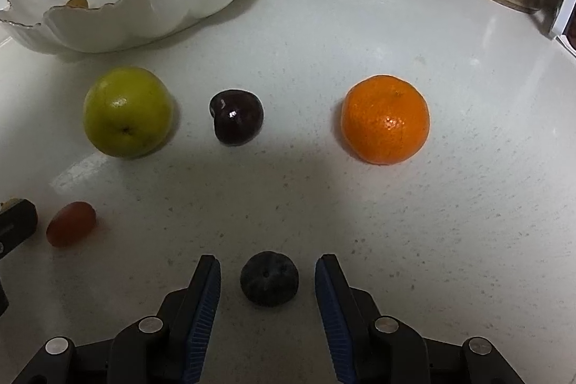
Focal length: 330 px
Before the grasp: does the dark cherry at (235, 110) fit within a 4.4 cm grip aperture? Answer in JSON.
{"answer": true}

